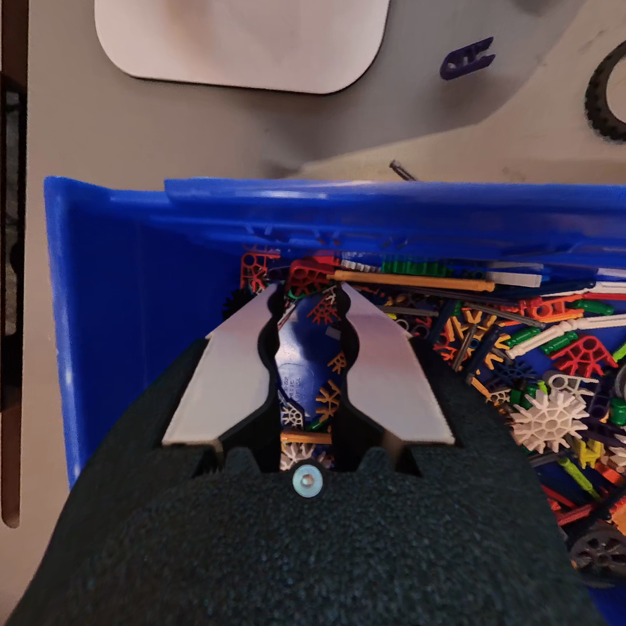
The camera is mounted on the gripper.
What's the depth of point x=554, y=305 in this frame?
Around 5.7 inches.

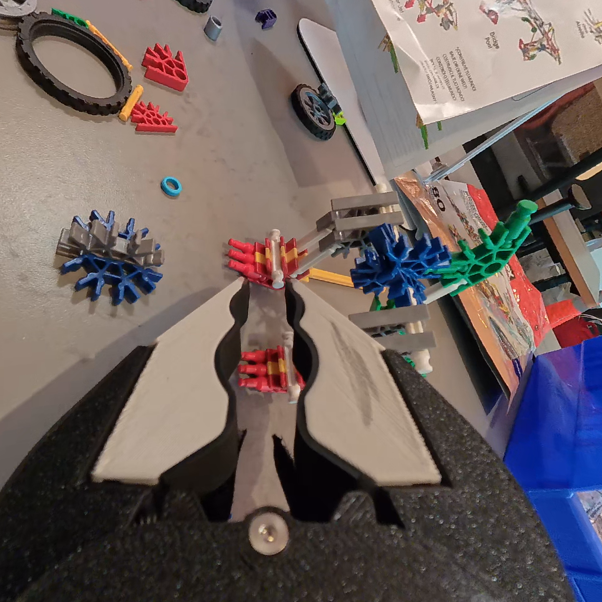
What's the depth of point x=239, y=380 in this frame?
Around 5.8 inches.

